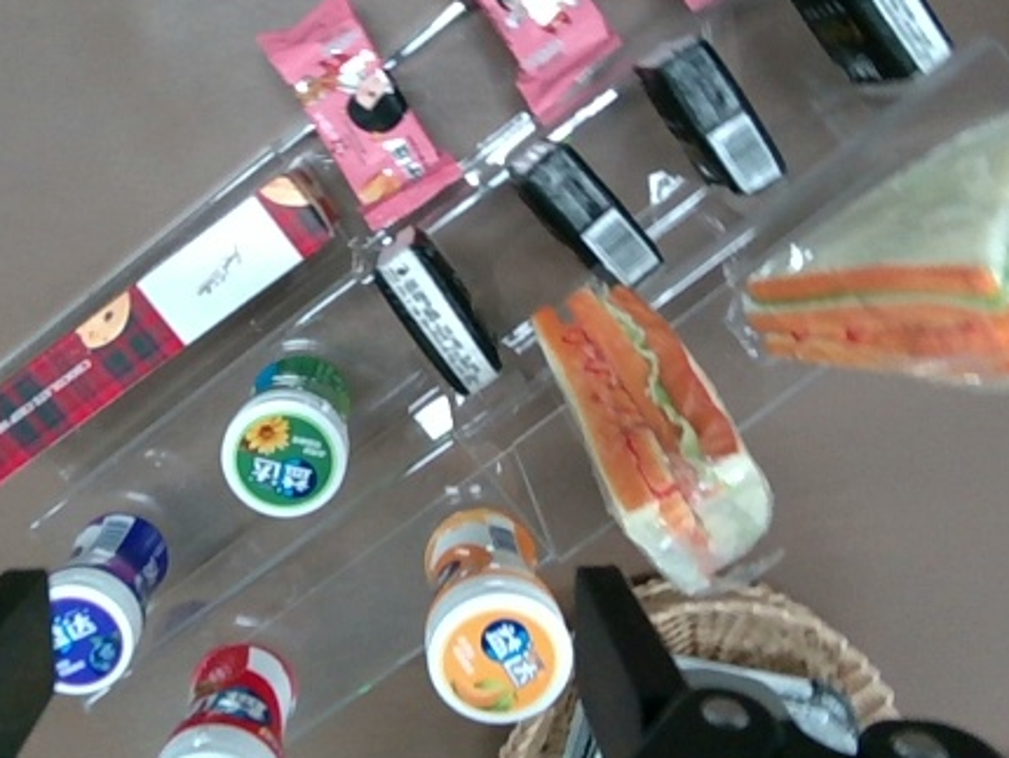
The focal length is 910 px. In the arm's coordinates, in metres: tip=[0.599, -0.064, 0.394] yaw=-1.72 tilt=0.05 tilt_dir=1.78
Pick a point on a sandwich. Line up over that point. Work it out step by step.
Sandwich: at (684, 486)
Going straight down, the gripper lands at: (384, 300)
Gap right in the image ≈ 0.106 m
Gap up in the image ≈ -0.047 m
Image right, in the arm's axes = (cos(yaw), sin(yaw)) = (cos(-1.72), sin(-1.72)) = (-0.149, -0.989)
Image up, in the arm's axes = (-sin(yaw), cos(yaw)) = (0.989, -0.149)
Move = gap right × image right + gap up × image up = 0.106 × (-0.149, -0.989) + (-0.047) × (0.989, -0.149) = (-0.062, -0.098) m
Target = tip + move = (0.599, -0.064) + (-0.062, -0.098) = (0.537, -0.162) m
Distance to move = √((-0.062)² + (-0.098)²) = 0.116 m
Lined up before the move (within 0.02 m)? 0.116 ≥ 0.02, so no
